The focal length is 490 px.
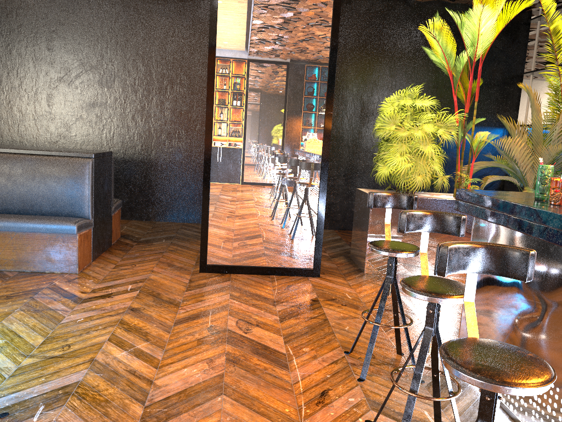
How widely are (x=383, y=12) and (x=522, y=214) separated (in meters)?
5.87

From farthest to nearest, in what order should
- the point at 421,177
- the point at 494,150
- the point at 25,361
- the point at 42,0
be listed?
the point at 494,150 > the point at 42,0 > the point at 421,177 > the point at 25,361

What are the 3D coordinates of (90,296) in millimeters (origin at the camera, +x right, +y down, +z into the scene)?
(-1595, 720, 4082)

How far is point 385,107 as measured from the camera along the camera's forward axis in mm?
5563

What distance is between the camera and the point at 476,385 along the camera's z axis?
137 cm

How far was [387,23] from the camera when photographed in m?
7.46

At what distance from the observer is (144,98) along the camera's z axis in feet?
24.1

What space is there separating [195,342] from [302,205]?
81.9 inches

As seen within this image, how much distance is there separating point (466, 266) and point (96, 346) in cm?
248

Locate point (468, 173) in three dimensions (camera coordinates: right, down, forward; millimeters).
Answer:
(2140, -423, 5556)

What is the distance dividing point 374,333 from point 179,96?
17.9 feet

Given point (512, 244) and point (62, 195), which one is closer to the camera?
point (512, 244)

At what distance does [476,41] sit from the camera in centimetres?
507

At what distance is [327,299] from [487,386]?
10.1 ft

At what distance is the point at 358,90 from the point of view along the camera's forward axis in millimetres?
7582

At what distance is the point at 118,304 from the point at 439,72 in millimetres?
6060

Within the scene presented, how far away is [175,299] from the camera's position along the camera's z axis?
4161 mm

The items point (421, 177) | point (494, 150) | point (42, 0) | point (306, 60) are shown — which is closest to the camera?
point (306, 60)

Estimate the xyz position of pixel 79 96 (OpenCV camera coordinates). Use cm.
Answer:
(-300, -170, 726)

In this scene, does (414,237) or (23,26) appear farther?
(23,26)

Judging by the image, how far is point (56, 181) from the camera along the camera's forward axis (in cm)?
487

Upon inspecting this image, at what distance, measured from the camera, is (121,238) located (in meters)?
6.29

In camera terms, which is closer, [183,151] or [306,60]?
[306,60]
